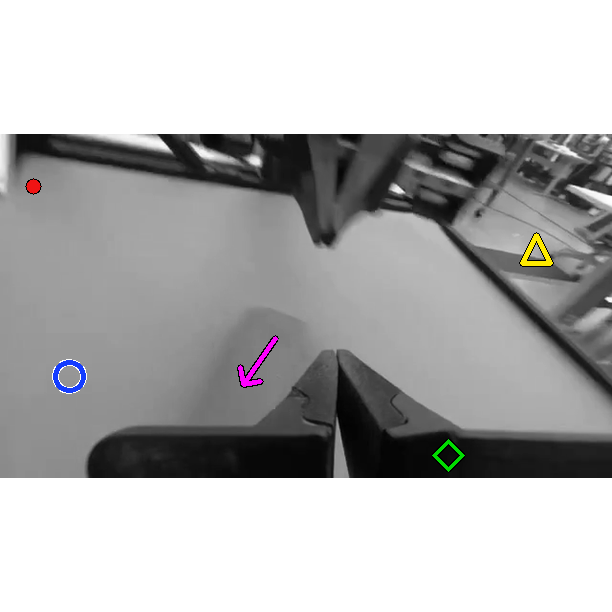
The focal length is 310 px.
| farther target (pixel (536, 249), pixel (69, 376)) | Pixel (536, 249). |
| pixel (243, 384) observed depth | 8.9 inches. |
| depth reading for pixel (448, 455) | 1.5 inches. |
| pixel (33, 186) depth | 15.3 inches. |
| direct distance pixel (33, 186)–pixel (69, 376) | 12.1 inches. |
